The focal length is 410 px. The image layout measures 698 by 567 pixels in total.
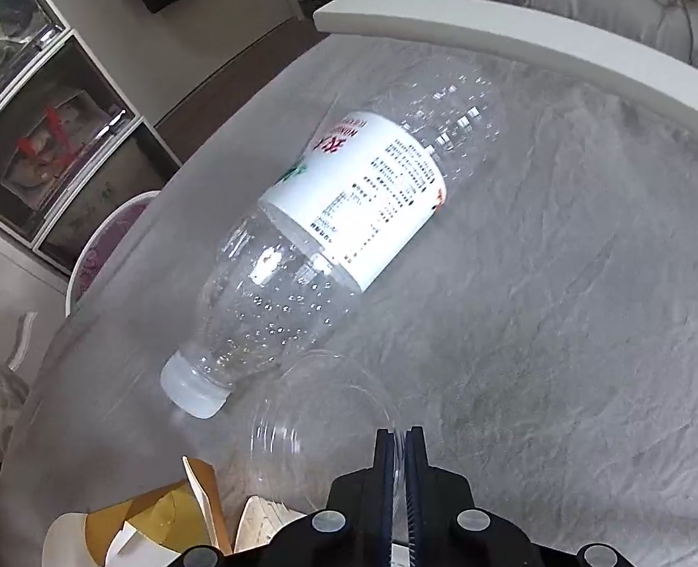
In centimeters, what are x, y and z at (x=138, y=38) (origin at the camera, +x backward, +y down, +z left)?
(-104.2, -83.3, 71.2)

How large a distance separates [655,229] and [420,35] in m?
0.227

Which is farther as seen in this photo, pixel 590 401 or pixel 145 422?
pixel 145 422

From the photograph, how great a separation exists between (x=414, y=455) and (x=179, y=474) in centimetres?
14.3

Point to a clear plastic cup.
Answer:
[318,425]

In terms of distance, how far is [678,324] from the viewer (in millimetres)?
139

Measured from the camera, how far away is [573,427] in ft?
0.450

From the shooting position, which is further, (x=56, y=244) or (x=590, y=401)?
(x=56, y=244)

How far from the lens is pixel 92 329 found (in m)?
0.256

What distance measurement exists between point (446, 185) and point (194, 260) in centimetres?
15.9

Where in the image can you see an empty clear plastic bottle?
(331, 246)

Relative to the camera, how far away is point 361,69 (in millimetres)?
286

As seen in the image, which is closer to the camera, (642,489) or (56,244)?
(642,489)

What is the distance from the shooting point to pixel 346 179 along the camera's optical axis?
0.157 m

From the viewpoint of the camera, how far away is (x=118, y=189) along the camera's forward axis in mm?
904

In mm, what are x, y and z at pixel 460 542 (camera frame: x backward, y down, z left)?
(-66, 51, -21)

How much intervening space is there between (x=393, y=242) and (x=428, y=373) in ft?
0.191

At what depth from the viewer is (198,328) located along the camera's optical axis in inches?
6.59

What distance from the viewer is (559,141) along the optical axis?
0.202m
